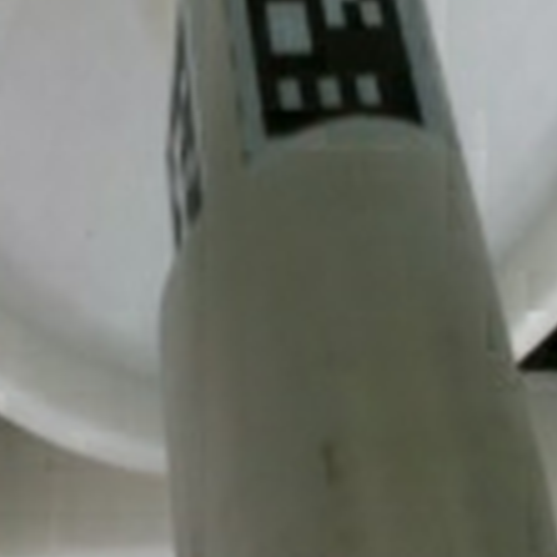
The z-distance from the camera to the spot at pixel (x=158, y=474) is 20.4 cm.
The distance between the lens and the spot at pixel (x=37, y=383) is 18.8 cm.
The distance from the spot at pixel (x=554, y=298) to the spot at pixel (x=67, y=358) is 11.6 cm.
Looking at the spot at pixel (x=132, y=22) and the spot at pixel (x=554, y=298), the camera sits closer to the spot at pixel (x=132, y=22).
